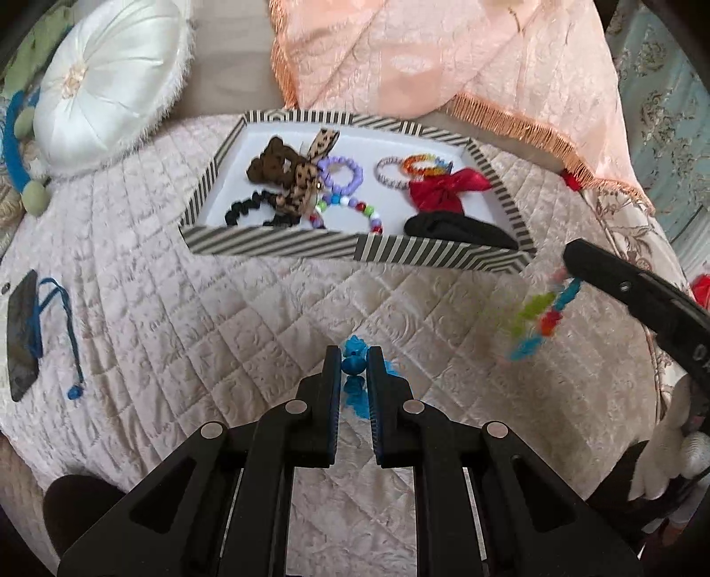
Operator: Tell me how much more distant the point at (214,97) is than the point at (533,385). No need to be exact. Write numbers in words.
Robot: Nineteen centimetres.
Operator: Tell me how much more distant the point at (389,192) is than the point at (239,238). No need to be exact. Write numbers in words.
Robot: Eight centimetres.
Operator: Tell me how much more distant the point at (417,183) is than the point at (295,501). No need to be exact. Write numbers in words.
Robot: Fourteen centimetres.
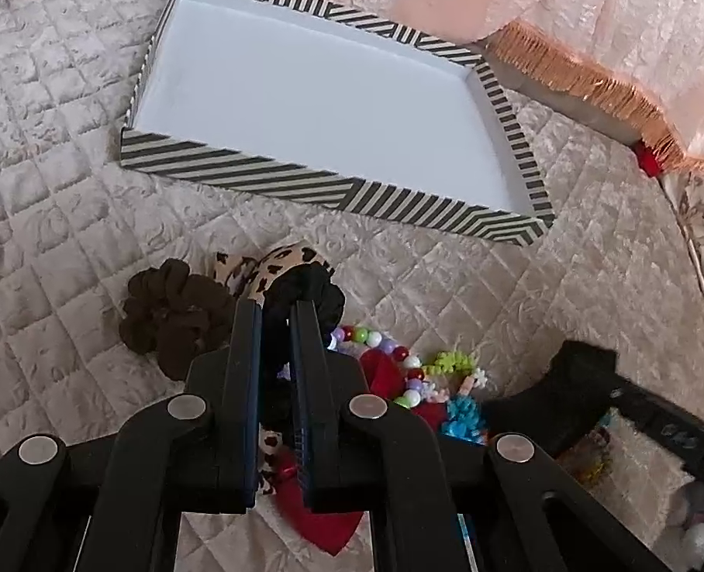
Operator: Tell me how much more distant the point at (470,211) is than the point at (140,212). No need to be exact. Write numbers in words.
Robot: Seven centimetres.
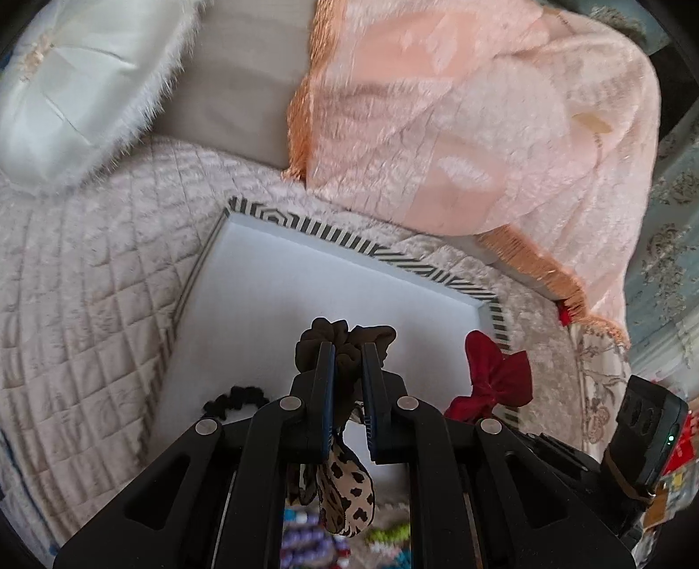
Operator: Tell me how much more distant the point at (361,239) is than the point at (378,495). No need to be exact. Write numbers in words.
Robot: Nine centimetres.
